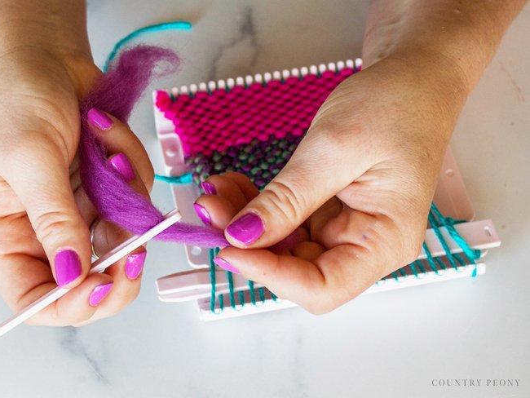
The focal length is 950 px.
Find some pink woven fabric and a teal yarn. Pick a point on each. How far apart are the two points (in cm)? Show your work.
Pink woven fabric: at (247, 112), depth ≈ 52.7 cm
Teal yarn: at (143, 31), depth ≈ 56.6 cm
Gap across the image ≈ 8.0 cm
Depth gap = 56.6 − 52.7 = 3.9 cm
Total distance = √(gap across the image² + depth gap²) = √(8.0² + 3.9²) = 8.9 cm
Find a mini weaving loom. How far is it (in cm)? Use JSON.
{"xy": [261, 154], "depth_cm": 51.6}
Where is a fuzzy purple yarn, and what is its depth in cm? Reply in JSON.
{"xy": [95, 155], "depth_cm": 43.4}
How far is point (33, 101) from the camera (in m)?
0.427
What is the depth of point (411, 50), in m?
0.459
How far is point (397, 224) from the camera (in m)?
0.434
